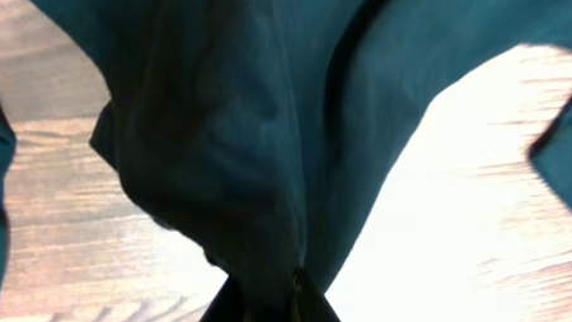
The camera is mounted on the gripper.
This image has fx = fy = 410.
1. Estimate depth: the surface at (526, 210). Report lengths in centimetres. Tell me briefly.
The depth is 33.5 cm.
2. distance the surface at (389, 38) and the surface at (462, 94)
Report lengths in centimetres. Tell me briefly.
Somewhere around 7.2 cm.
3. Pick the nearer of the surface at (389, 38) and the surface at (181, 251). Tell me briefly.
The surface at (389, 38), it seems.
